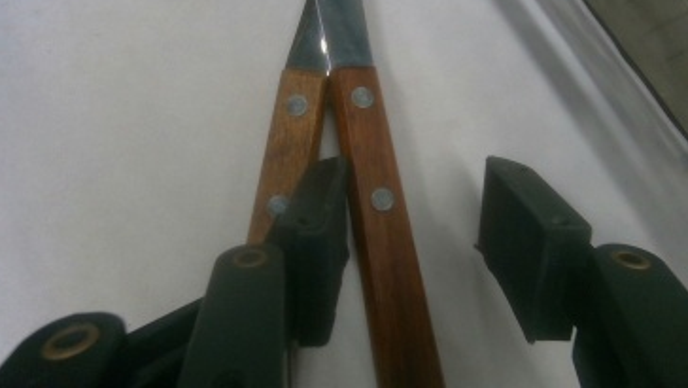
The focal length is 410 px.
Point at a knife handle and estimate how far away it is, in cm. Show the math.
Location: (401, 330)
Edges: (354, 234), (408, 223)
Size in pixels = sqrt((408 - 354)**2 + (234 - 223)**2) = 55 px
Real size ~ 1.2 cm
Distance = focal length * real size / size in pixels = 410 * 1.2 / 55 = 8.9 cm
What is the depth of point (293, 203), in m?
0.076
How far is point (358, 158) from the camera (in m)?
0.090
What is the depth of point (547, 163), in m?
0.117
